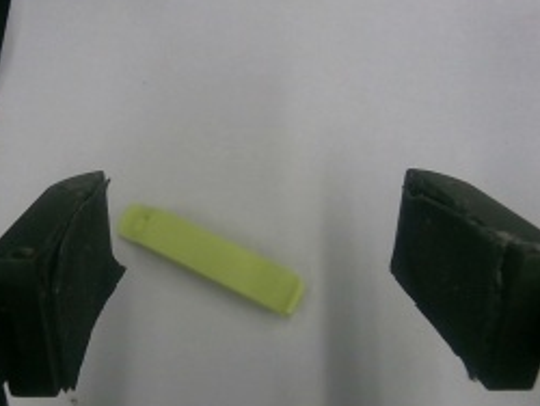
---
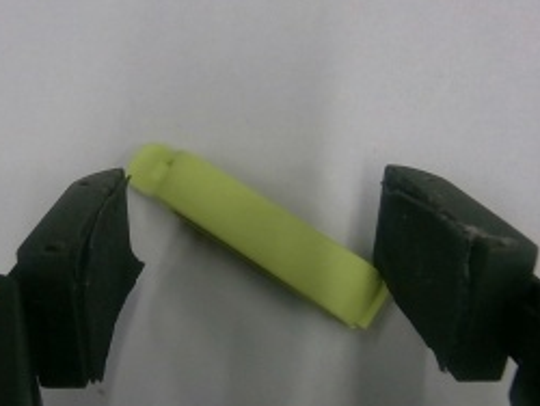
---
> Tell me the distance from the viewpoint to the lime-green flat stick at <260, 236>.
9.9 centimeters, roughly.
